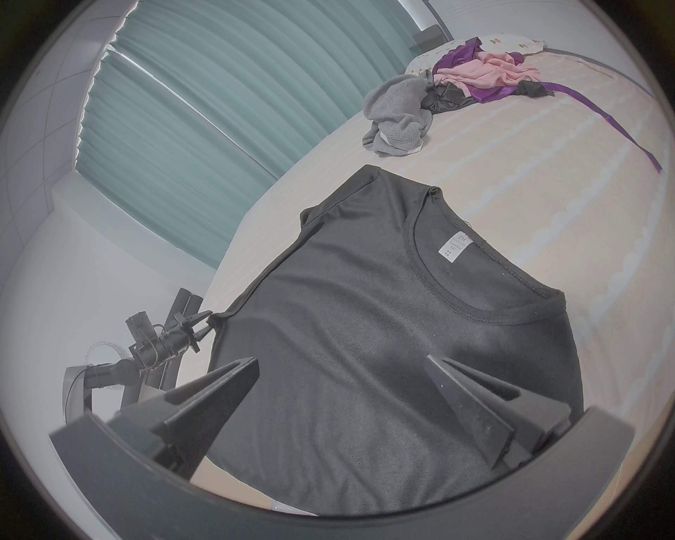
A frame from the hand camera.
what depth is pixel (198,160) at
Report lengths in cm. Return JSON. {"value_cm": 125.8}
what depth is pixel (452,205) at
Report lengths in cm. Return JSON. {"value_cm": 18.5}
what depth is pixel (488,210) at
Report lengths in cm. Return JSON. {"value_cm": 15.1}
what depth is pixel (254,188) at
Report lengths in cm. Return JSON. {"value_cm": 154.3}
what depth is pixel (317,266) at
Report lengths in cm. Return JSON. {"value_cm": 28.6}
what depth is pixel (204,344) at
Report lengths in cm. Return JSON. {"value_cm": 49.3}
